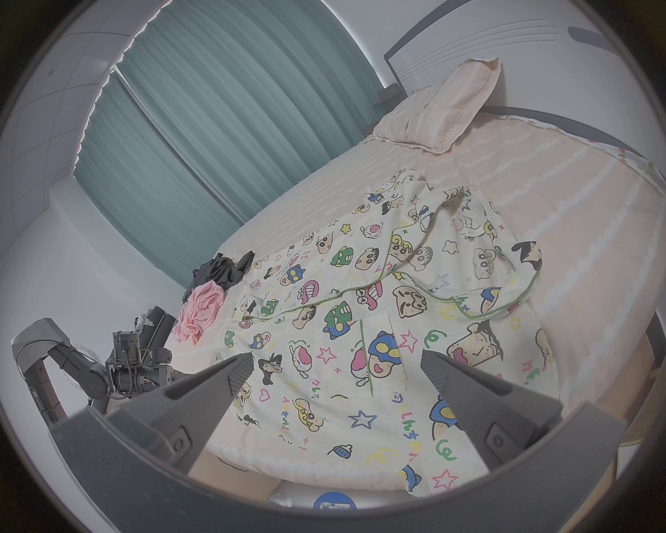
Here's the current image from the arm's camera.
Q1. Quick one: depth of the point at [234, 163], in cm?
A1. Approximately 132.9 cm

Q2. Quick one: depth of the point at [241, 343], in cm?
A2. Approximately 33.1 cm

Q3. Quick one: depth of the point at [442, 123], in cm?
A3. Approximately 37.8 cm

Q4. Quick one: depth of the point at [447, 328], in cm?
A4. Approximately 13.9 cm

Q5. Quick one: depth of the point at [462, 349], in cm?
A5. Approximately 11.3 cm

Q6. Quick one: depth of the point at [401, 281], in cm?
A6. Approximately 21.9 cm

